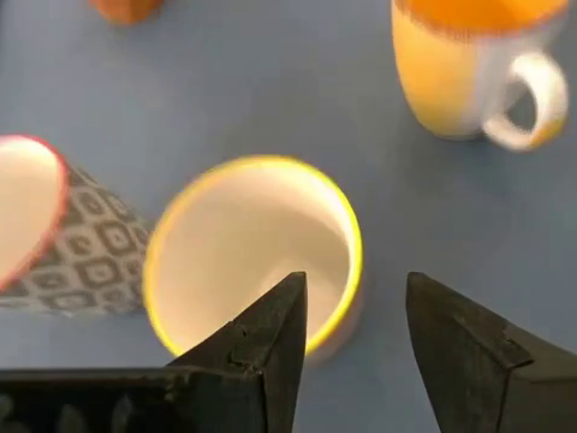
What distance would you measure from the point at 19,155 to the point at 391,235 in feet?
0.678

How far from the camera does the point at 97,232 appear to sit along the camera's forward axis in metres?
0.204

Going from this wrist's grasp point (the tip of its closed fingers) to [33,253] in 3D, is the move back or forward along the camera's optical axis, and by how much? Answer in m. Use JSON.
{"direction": "forward", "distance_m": 0.066}

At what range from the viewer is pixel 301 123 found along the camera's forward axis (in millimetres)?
294

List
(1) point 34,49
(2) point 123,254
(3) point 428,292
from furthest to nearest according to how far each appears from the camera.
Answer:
(1) point 34,49 → (2) point 123,254 → (3) point 428,292

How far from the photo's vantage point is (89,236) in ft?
0.650

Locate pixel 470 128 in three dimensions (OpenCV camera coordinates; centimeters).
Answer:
(11.1, -5.4, 22.7)

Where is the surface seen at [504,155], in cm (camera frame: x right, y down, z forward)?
(14.1, -4.0, 24.3)

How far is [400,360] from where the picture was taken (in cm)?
21.7

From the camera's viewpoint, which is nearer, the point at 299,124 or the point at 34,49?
the point at 299,124

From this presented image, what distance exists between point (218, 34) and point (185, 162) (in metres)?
0.131

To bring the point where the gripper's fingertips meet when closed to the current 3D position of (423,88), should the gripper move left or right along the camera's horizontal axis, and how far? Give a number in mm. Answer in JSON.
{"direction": "right", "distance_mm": 54}

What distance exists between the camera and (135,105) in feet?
1.136

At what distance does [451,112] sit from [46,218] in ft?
0.707

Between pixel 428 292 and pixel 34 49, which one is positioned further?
pixel 34 49

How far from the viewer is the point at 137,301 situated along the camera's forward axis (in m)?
0.257

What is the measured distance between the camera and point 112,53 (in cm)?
38.1

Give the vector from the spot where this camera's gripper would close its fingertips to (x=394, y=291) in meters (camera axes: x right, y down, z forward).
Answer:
(0.045, 0.025, 0.123)

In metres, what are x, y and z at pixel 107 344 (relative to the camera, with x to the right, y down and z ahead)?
(-0.120, 0.086, 0.269)

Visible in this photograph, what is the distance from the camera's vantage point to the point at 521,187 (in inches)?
9.18

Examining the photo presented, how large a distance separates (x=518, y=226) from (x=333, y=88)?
0.543 feet

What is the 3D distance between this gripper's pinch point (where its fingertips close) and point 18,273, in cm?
14.9

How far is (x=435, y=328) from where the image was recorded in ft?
0.266

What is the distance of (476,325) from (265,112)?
26.4 cm

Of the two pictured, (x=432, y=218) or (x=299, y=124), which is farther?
(x=299, y=124)

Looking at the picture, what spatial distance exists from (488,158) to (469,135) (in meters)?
0.021

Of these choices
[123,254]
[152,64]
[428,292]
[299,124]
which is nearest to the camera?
[428,292]
